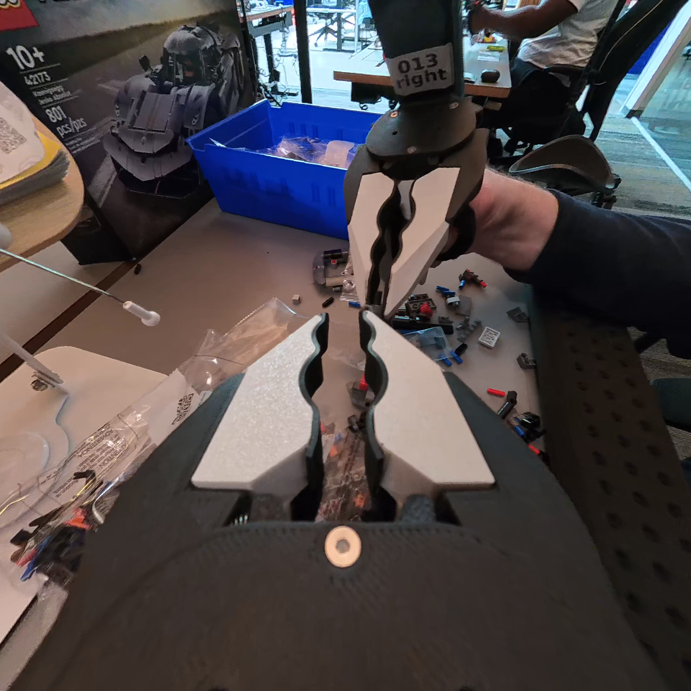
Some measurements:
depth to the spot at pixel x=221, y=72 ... 45 cm
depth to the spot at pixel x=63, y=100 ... 28 cm
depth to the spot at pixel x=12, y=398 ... 27 cm
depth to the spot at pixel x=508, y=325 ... 33 cm
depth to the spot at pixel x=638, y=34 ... 129 cm
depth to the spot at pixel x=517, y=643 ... 4 cm
